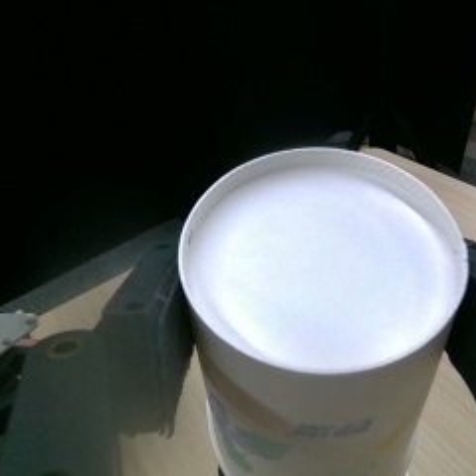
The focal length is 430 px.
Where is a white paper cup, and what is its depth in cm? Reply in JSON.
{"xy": [322, 250], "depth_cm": 8.4}
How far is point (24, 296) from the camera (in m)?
1.34
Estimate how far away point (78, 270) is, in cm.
149.1
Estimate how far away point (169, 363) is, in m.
0.07
